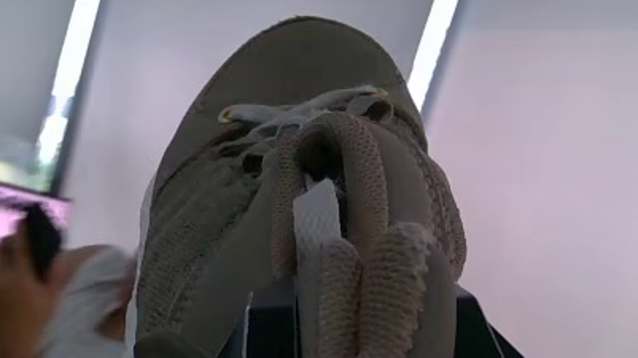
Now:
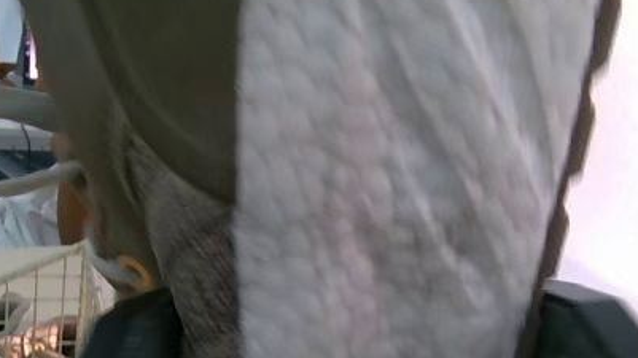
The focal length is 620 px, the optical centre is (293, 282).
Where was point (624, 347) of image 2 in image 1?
on the gripper
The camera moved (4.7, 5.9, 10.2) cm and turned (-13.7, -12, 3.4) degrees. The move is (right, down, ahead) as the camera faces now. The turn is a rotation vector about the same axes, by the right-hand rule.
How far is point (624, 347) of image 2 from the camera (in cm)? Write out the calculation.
Match in image 1: it moves with the camera, so can't triangulate
Estimated depth ~ 7.3 cm
